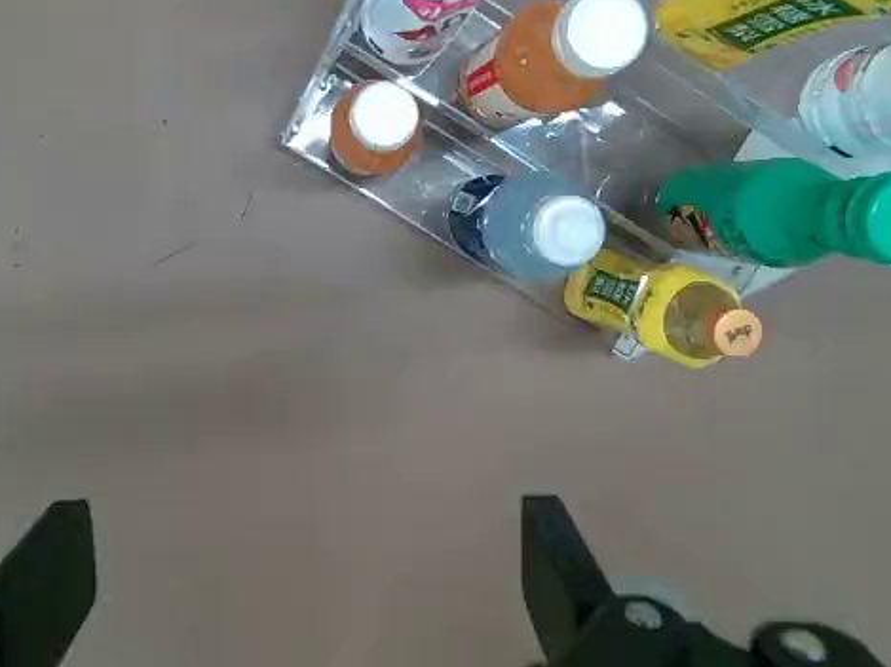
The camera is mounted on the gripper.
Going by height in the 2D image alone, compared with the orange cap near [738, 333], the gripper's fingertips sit lower.
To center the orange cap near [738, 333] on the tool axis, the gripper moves 23 centimeters right and 3 centimeters down.
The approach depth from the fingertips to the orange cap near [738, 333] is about 27 centimeters.
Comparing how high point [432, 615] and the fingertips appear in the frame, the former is lower.
